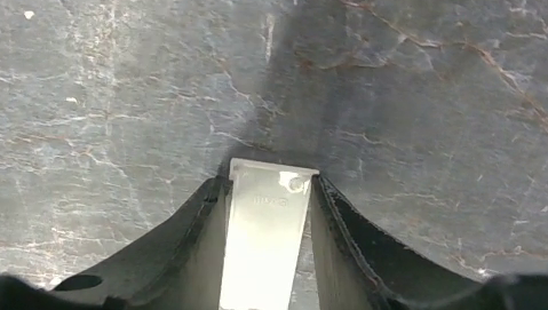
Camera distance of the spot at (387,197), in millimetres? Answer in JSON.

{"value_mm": 154}

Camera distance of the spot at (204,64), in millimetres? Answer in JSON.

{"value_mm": 136}

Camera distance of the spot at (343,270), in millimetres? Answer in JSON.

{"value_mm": 83}

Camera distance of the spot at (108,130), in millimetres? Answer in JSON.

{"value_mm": 148}

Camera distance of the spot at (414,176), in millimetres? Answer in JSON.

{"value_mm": 150}

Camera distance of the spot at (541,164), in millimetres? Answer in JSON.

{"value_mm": 146}

